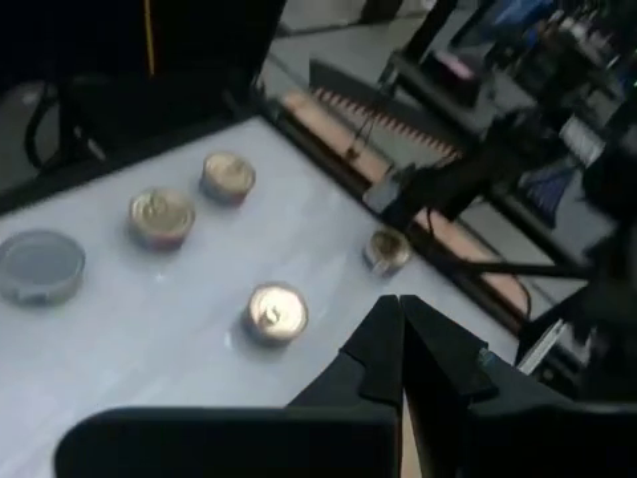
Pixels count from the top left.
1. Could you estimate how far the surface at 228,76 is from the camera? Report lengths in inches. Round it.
approx. 58 inches
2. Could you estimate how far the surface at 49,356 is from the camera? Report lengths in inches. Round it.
approx. 19 inches
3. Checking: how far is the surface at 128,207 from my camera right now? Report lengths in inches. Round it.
approx. 24 inches
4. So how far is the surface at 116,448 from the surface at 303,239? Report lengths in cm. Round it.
approx. 73 centimetres
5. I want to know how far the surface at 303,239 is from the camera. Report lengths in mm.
approx. 767 millimetres
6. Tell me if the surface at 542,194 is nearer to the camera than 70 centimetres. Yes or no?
no
